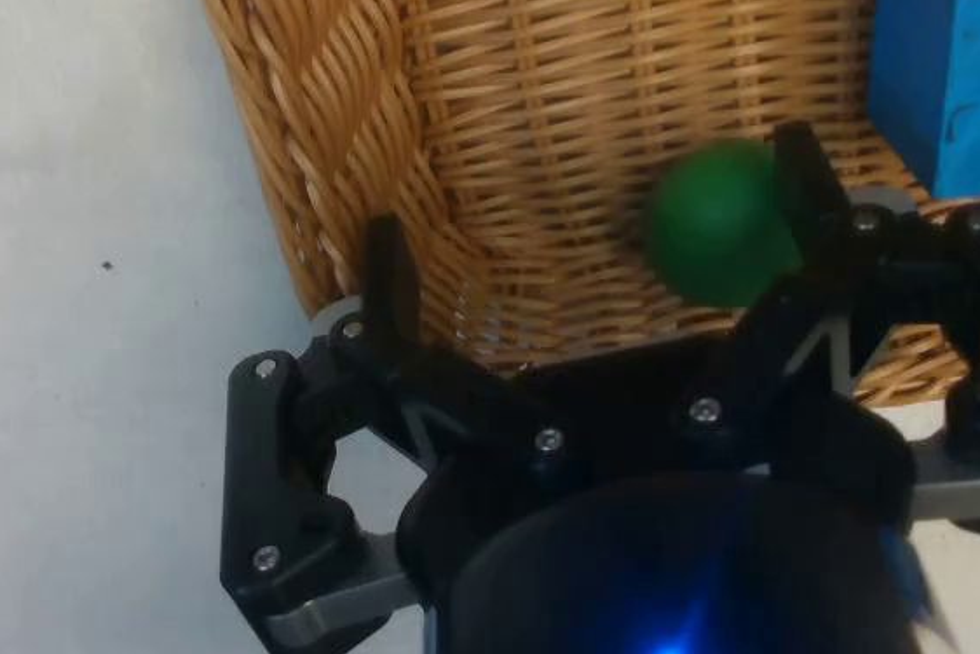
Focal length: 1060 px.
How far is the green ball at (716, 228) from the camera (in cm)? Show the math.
Real size ≈ 4.0 cm
Opposite edges: (696, 152), (737, 305)
Size in pixels = √((737 - 696)² + (305 - 152)²) = 158 px
Depth = focal length · real size / size in pixels = 1060 · 4.0 / 158 = 26.8 cm
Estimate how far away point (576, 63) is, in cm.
27.0
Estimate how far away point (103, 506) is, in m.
0.373
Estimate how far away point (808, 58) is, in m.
0.269
